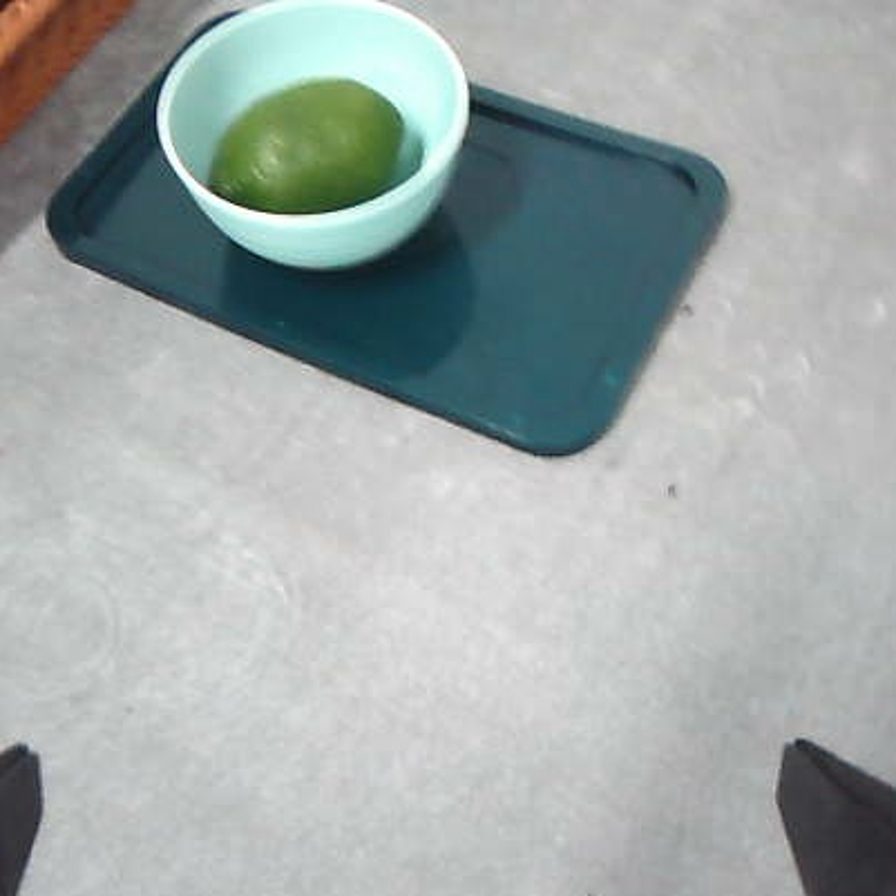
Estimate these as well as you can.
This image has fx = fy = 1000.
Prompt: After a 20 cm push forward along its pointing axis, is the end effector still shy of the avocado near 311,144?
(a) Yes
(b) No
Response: a

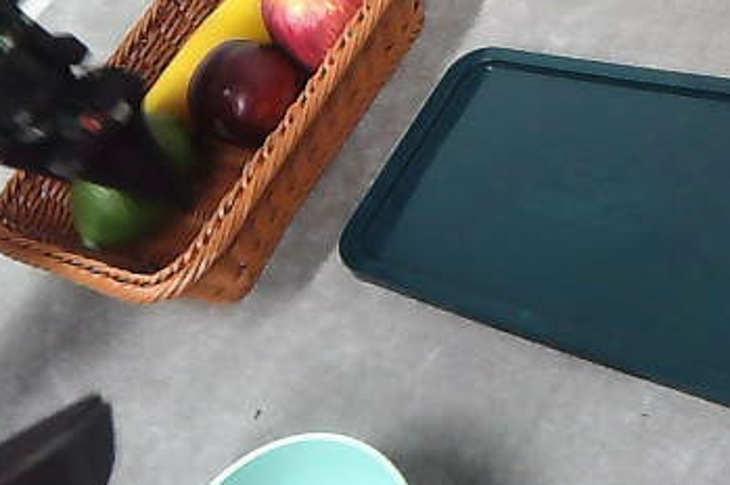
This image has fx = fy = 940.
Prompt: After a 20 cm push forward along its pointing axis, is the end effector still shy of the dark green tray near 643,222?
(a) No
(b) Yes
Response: b

